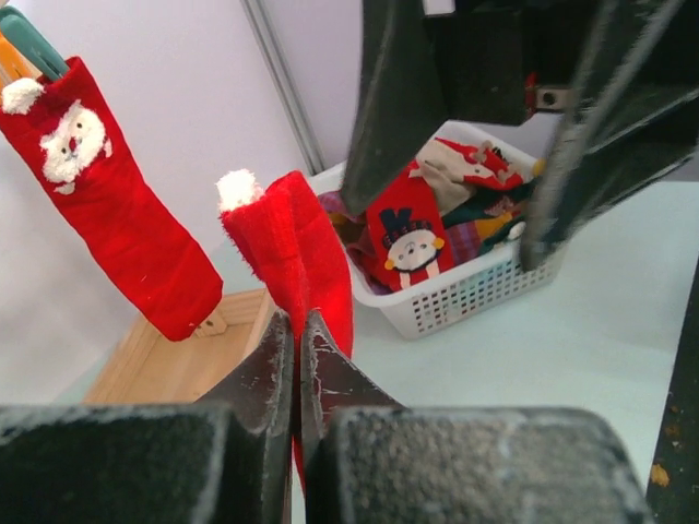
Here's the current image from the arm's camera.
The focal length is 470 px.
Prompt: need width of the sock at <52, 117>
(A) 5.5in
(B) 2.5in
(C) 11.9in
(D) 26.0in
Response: (B) 2.5in

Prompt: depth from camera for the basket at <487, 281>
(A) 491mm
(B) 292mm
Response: (A) 491mm

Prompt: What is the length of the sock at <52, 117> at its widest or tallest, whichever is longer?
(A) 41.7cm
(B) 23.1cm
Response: (B) 23.1cm

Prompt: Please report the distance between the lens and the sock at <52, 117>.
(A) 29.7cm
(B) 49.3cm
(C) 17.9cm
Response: (A) 29.7cm

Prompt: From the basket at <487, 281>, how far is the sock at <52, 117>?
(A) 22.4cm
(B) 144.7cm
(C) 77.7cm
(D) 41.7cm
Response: (D) 41.7cm

